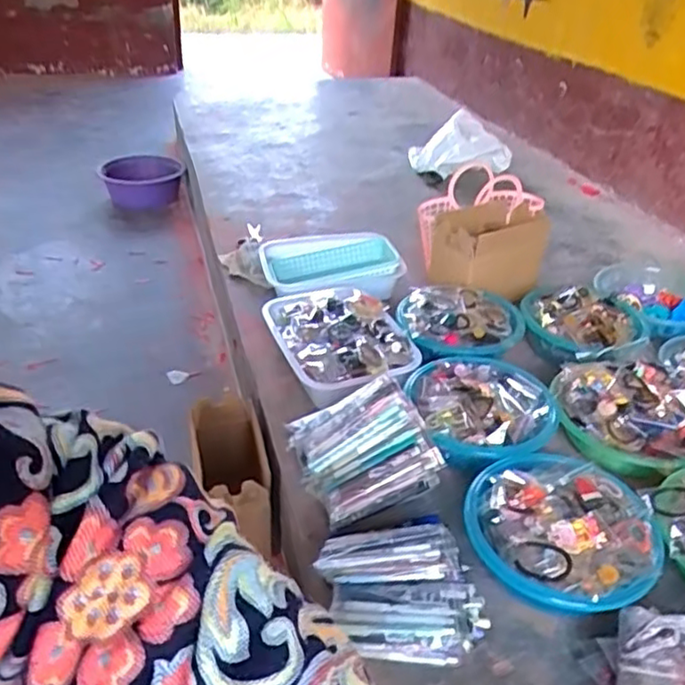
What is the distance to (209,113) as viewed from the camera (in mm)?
2335

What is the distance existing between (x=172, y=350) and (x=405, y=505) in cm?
89.2

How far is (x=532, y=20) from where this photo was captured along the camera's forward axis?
81.74 inches

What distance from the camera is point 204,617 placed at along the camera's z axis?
0.223m

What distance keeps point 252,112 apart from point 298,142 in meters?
0.195

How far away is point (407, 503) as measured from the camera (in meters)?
0.876

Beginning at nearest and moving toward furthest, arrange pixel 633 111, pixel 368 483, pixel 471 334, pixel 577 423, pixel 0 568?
1. pixel 0 568
2. pixel 368 483
3. pixel 577 423
4. pixel 471 334
5. pixel 633 111

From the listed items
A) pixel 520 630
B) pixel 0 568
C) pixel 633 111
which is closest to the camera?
pixel 0 568

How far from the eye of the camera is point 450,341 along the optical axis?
3.575 ft

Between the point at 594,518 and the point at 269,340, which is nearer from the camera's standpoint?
the point at 594,518

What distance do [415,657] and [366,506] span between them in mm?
200

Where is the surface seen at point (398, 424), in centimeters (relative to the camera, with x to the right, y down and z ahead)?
(7.5, 10.9, 85.0)

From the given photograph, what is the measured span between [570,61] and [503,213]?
951mm

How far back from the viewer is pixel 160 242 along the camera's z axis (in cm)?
192.4

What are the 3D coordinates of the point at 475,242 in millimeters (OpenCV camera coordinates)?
(248, -187, 1199)

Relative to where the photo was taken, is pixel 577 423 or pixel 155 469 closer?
pixel 155 469

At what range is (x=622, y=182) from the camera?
1862mm

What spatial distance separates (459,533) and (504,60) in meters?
1.905

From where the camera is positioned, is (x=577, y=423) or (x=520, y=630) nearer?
(x=520, y=630)

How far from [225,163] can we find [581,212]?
1.070 meters

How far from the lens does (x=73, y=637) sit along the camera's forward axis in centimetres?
22.8

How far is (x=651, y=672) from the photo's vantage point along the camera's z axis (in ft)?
2.074

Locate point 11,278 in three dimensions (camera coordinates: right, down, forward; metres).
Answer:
(-0.980, -0.191, 1.900)
